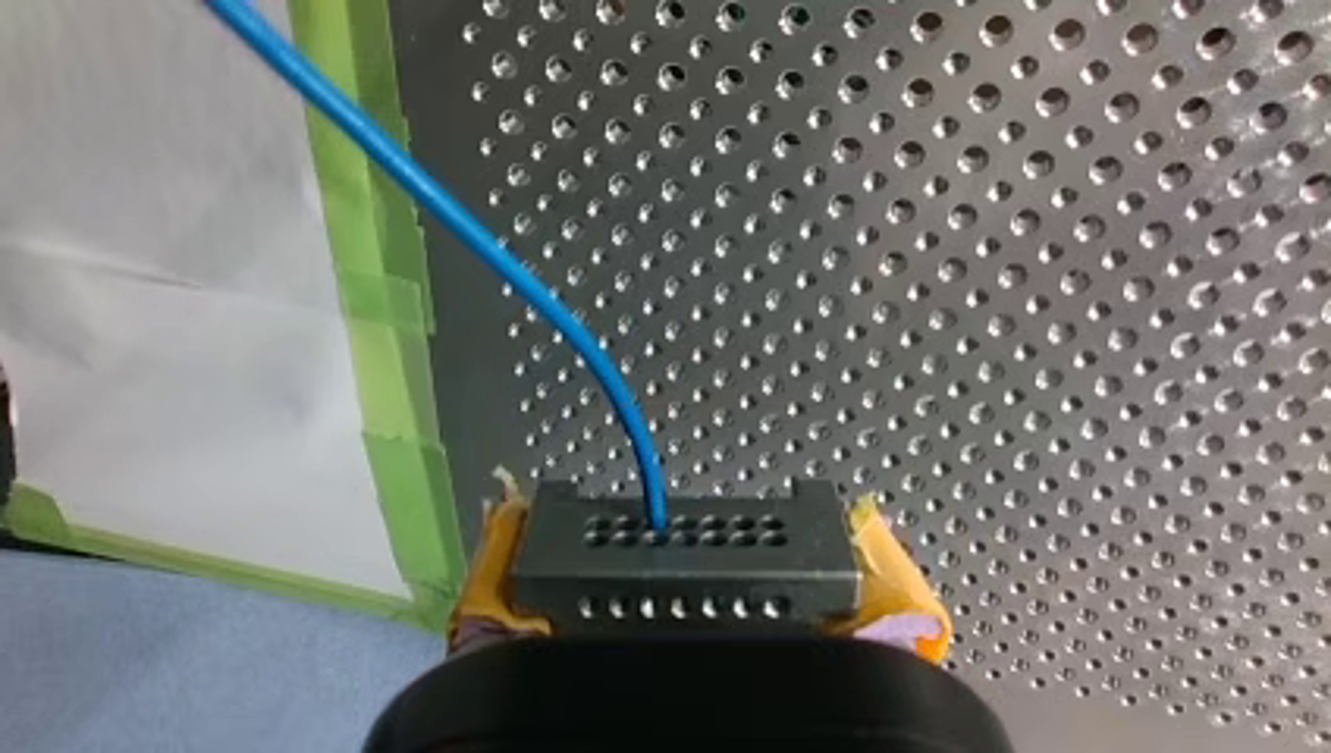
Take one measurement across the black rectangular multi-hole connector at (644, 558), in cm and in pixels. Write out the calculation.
Actual span ≈ 4.4 cm
Endpoints: (515, 560), (851, 556)
Apparent span = sqrt((851 - 515)^2 + (560 - 556)^2) = 336 px
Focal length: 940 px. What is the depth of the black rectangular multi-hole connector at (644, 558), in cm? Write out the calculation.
Depth = focal length * actual span / apparent span = 940 * 4.4 / 336 = 12.3 cm
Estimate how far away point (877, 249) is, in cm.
33.4
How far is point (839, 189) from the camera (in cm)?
32.4
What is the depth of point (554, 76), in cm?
32.8
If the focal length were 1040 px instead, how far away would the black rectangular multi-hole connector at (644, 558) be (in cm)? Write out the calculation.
Depth = focal length * actual span / apparent span = 1040 * 4.4 / 336 = 13.6 cm
